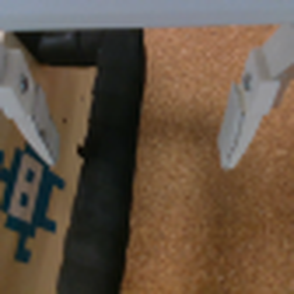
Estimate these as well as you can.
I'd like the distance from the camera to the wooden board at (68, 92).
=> 29.9 centimeters
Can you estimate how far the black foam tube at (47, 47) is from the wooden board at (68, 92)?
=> 5.9 centimeters
